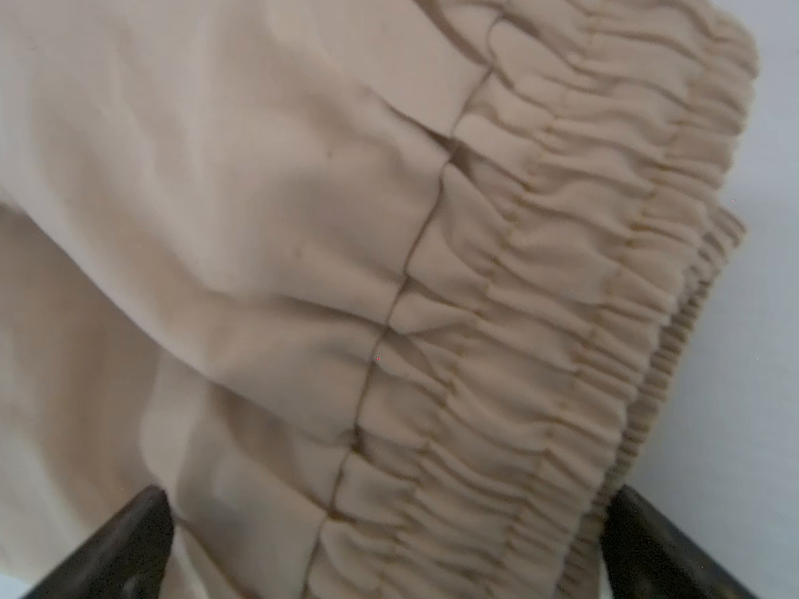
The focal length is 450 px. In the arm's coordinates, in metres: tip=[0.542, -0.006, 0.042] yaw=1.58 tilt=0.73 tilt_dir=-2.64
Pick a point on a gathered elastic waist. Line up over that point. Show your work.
Gathered elastic waist: pixel (505, 270)
Going straight down, the gripper lands at: (378, 511)
Offset right in the picture ≈ 0.029 m
Offset up in the picture ≈ 0.045 m
Picture right, in the arm's axes = (cos(yaw), sin(yaw)) = (cos(1.58), sin(1.58)) = (-0.009, 1.000)
Picture up, in the arm's axes = (-sin(yaw), cos(yaw)) = (-1.000, -0.009)
Move = offset right × picture right + offset up × picture up = 0.029 × (-0.009, 1.000) + 0.045 × (-1.000, -0.009) = (-0.045, 0.029) m
Target = tip + move = (0.542, -0.006) + (-0.045, 0.029) = (0.497, 0.023) m
Length of the move = √((-0.045)² + 0.029²) = 0.054 m
Lined up already (within 0.02 m)? 0.054 ≥ 0.02, so no
